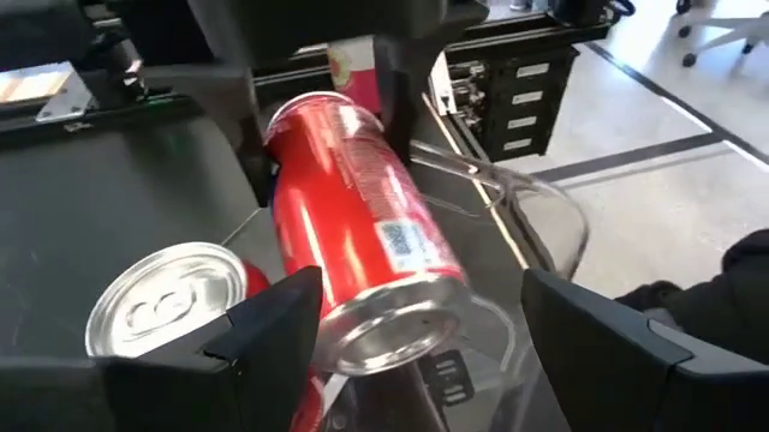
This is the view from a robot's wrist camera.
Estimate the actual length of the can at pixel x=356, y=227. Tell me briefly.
Somewhere around 12.0 centimeters.
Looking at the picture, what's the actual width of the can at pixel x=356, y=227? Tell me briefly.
About 5.8 centimeters, judging by the image.
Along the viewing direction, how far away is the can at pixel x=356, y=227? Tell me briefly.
13.3 centimeters from the camera.
